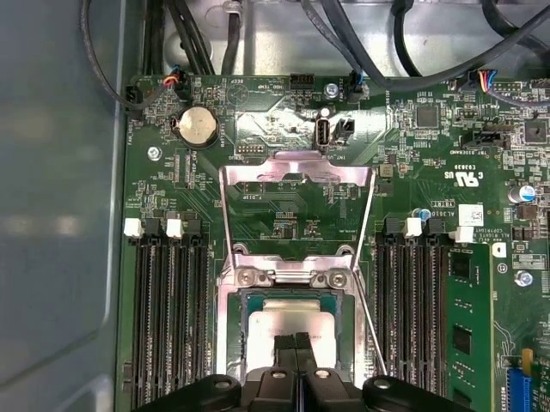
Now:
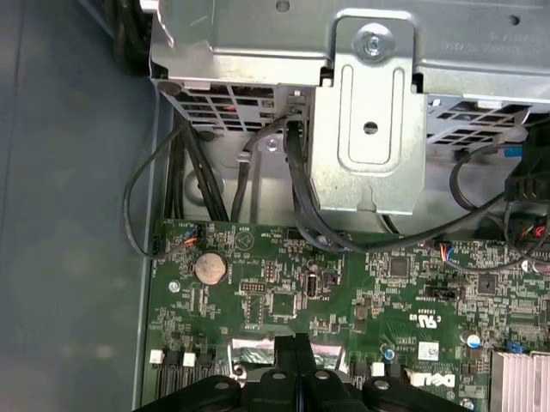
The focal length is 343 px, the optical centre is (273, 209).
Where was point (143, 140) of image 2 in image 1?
out of view
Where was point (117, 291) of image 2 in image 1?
[76, 125]
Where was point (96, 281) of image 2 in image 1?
[41, 82]
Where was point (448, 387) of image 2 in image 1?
[498, 258]
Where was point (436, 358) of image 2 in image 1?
[481, 223]
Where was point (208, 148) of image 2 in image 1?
[191, 7]
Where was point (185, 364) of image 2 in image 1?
[169, 234]
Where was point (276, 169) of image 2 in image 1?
[272, 22]
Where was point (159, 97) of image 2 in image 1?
out of view
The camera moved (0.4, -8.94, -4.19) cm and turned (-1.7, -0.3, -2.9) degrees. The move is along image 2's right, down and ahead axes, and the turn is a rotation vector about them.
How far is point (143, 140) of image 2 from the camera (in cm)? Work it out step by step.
In image 1: out of view, so can't triangulate
Depth ≈ 20.5 cm
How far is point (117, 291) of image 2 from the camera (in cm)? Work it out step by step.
In image 1: (76, 125)
Lens distortion: small
With the camera's turn undone = (76, 125) rotated by (1.7, 0.3, 2.9) degrees = (82, 104)
Shift in y = 104 − 291 = -187 px
Pixels from centre = 104 − 209 = -105 px
Depth = (focal length × move down − pixels from centre × move ahead) ÷ shift = (343 × (-8.94) − (-105) × (-4.19)) ÷ (-187) = (-3066.42 − 439.95) ÷ (-187) = -3506.37 ÷ (-187) = 18.8 cm
